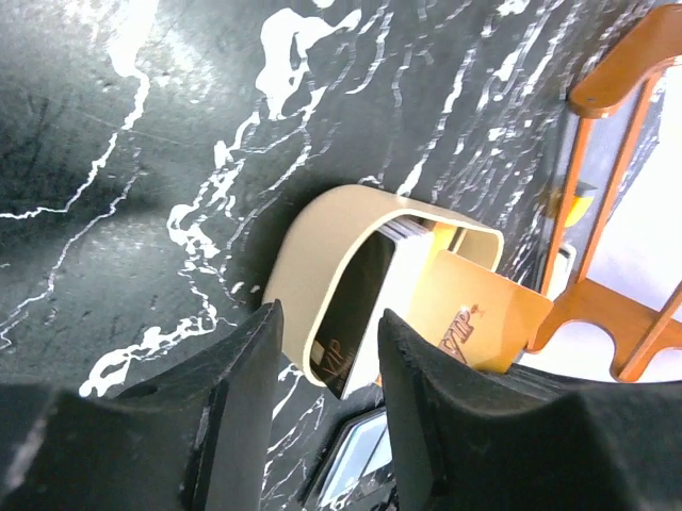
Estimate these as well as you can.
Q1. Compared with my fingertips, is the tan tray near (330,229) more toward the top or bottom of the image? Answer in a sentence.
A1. The tan tray near (330,229) is closer to the top edge than the fingertips.

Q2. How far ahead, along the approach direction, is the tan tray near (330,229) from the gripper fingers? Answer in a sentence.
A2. Depth-wise, along the approach, the tan tray near (330,229) lies in front of the fingers by 4.5cm.

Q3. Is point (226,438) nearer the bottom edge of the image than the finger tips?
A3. Yes.

